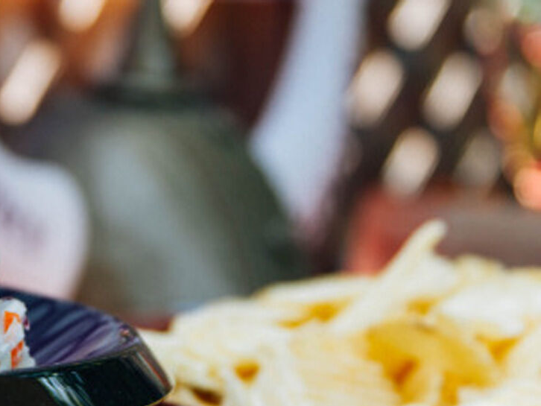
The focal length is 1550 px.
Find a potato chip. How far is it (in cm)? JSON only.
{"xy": [430, 359], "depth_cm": 55.1}
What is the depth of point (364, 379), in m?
0.558
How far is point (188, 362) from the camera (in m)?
0.541
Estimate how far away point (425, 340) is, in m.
0.566
